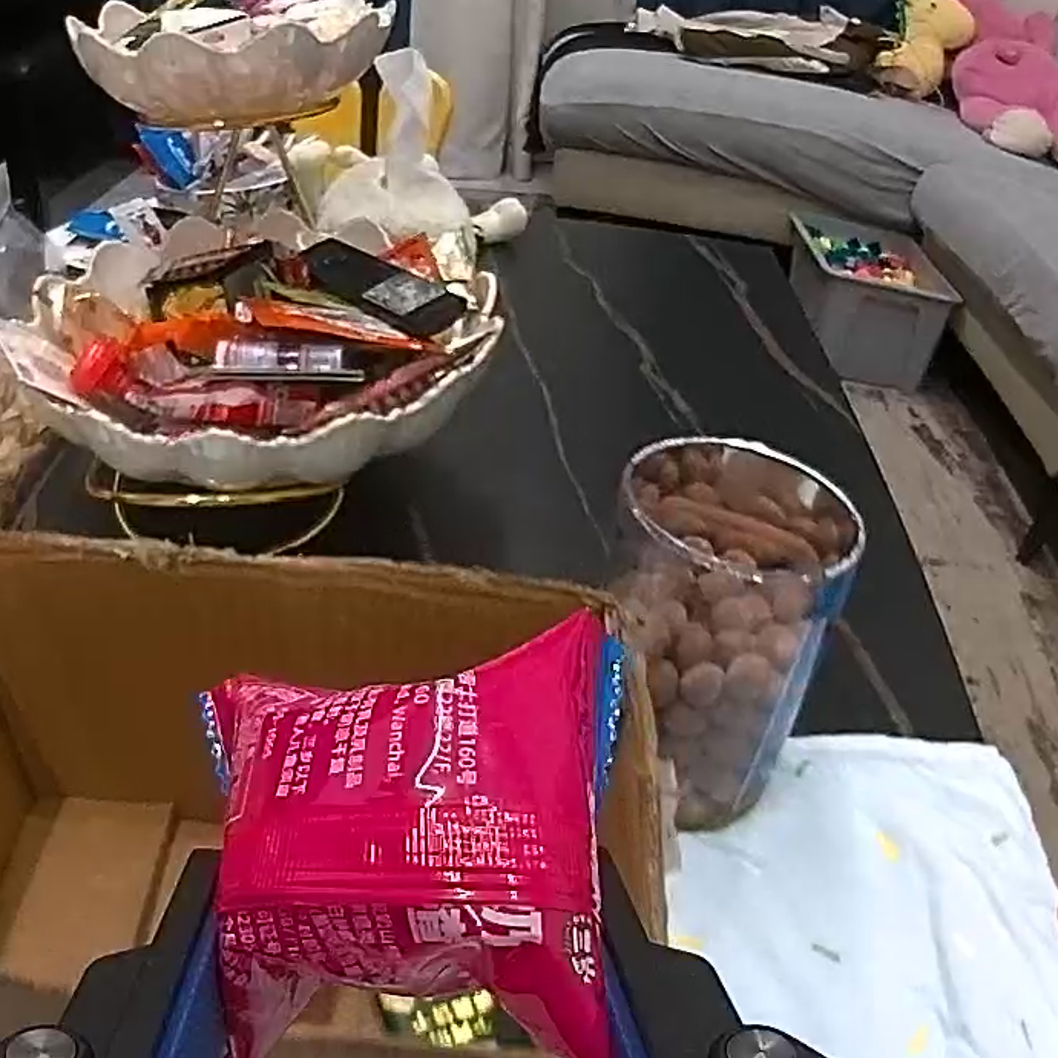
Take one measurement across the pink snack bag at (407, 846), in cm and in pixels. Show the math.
Actual span ≈ 4.0 cm
Endpoints: (222, 843), (596, 850)
Span in pixels = √((596 - 222)² + (850 - 843)²) = 374 px
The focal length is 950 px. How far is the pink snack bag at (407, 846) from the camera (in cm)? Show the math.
Distance = focal length × actual span / span in pixels = 950 × 4.0 / 374 = 10.2 cm
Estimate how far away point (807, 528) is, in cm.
36.3
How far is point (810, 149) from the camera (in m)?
1.510
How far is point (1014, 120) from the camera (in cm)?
153.2
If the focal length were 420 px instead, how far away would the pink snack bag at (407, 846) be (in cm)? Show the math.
Distance = focal length × actual span / span in pixels = 420 × 4.0 / 374 = 4.5 cm
